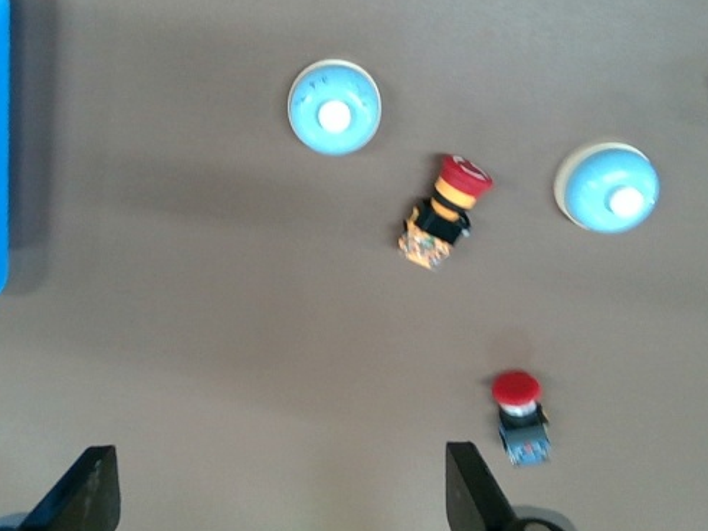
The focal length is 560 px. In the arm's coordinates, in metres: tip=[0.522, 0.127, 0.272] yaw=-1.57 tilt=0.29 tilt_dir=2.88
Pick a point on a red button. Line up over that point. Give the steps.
Red button: at (514, 389)
Where the gripper would land: (328, 189)
Error right in the picture ≈ 0.153 m
Error up in the picture ≈ -0.162 m
Picture right, in the arm's axes = (cos(yaw), sin(yaw)) = (cos(-1.57), sin(-1.57)) = (0.001, -1.000)
Picture up, in the arm's axes = (-sin(yaw), cos(yaw)) = (1.000, 0.001)
Move = error right × picture right + error up × picture up = 0.153 × (0.001, -1.000) + (-0.162) × (1.000, 0.001) = (-0.162, -0.153) m
New position = tip + move = (0.522, 0.127) + (-0.162, -0.153) = (0.360, -0.026) m
Distance to move = √((-0.162)² + (-0.153)²) = 0.223 m
Already lined up (within 0.02 m)? 0.223 ≥ 0.02, so no
